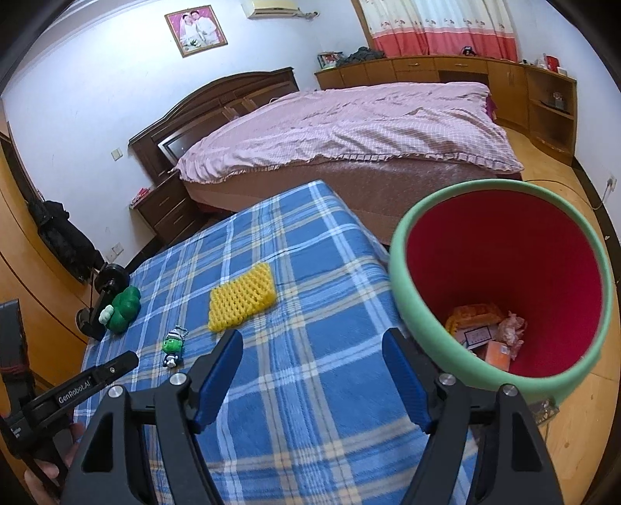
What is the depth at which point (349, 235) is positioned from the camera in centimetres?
26.8

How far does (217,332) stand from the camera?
0.233 meters

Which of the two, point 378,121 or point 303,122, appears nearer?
point 378,121

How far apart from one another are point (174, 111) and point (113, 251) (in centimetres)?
132.2

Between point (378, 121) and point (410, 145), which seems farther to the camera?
point (378, 121)

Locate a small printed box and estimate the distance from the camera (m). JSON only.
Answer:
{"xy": [486, 333], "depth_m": 0.306}

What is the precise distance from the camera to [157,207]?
145.3cm

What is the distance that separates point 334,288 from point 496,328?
0.310 meters

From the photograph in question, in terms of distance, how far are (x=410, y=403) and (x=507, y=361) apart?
0.308 meters

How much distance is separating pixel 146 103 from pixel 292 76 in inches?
70.66

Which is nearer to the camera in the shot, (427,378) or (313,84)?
(427,378)

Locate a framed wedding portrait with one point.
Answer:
[195, 28]

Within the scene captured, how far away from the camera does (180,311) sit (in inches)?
10.98

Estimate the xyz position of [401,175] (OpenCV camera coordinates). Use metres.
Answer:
(0.249, -0.263, 0.592)

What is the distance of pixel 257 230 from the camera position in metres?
0.347

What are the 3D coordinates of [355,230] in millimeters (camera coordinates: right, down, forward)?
(52, -46, 273)

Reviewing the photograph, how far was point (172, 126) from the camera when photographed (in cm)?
154.3

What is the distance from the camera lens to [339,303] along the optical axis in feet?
0.688

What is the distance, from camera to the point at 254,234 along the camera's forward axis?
340 mm
